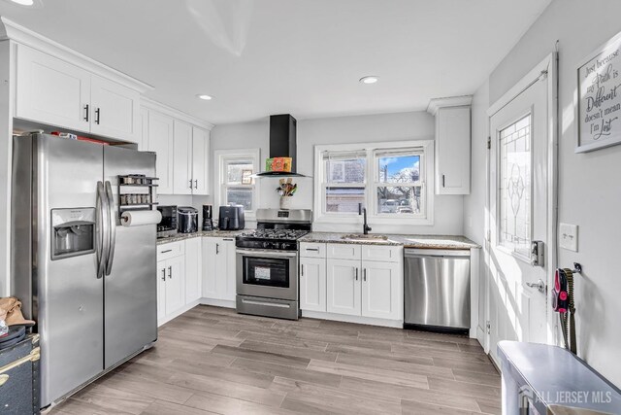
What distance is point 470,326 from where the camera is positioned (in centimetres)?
296

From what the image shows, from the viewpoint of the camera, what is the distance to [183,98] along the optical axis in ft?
10.7

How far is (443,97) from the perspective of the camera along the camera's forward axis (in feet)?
10.5

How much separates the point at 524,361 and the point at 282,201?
3232 millimetres

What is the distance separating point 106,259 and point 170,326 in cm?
135

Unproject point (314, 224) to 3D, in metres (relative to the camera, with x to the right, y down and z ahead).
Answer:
(0.06, 0.24, 4.05)

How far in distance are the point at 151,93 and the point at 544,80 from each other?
338 centimetres

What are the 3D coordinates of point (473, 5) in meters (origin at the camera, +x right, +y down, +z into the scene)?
(0.93, -1.16, 1.68)

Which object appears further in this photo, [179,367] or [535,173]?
[179,367]

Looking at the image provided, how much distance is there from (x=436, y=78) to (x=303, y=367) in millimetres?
2797

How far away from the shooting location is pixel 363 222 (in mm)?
3846

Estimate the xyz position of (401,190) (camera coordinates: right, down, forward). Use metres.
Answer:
(1.19, -0.23, 3.85)

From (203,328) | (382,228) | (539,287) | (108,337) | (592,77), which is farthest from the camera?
(382,228)

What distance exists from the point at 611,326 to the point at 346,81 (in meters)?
2.45

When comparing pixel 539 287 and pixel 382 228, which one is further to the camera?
pixel 382 228

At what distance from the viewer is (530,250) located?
1816 mm

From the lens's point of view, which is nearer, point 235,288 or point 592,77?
point 592,77

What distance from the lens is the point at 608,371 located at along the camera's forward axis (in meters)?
1.18

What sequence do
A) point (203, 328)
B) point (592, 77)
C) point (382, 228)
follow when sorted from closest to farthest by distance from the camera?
point (592, 77)
point (203, 328)
point (382, 228)

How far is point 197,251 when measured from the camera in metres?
3.74

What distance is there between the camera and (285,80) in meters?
2.73

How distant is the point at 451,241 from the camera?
3.16m

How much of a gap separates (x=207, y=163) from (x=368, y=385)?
3584 millimetres
